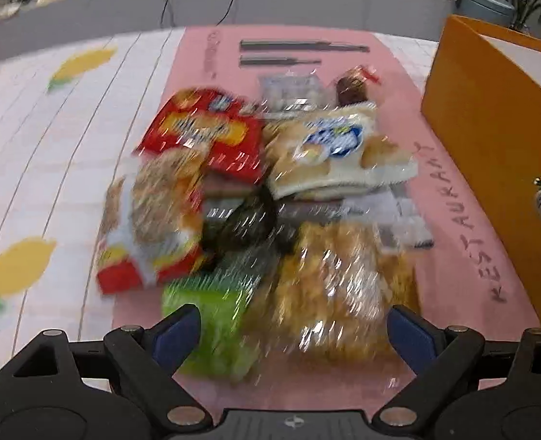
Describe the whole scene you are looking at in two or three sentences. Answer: A loose pile of shiny packets in red, green, gold, silver and dark colours lies on a pink and white surface. A yellow-orange box stands at the right side, and yellow spots show on the white part at the left. Two black gripper fingers reach in from the bottom corners.
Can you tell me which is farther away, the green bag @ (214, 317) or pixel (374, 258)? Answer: Pixel (374, 258)
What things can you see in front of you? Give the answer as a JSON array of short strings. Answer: ["red shiny packet", "red and silver packet", "green packet", "gold-brown packet", "pale packet with a dark blue mark", "dark crumpled item", "yellow-orange box", "pink and white surface", "black gripper fingers"]
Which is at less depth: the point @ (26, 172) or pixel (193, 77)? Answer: The point @ (26, 172)
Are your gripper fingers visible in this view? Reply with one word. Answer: Yes
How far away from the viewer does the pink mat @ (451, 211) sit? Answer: About 25.3 cm
